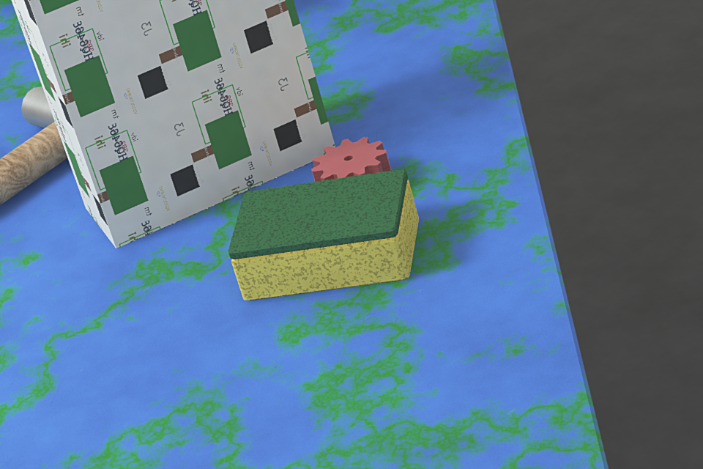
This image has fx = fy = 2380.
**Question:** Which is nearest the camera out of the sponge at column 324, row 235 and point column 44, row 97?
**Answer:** The sponge at column 324, row 235, I think.

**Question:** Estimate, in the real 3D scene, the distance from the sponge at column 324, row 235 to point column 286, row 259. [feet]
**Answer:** Roughly 0.1 feet in a straight line.

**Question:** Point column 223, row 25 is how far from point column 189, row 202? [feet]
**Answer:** 0.4 feet or so.

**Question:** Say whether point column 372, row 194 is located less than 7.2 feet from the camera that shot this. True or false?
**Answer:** true

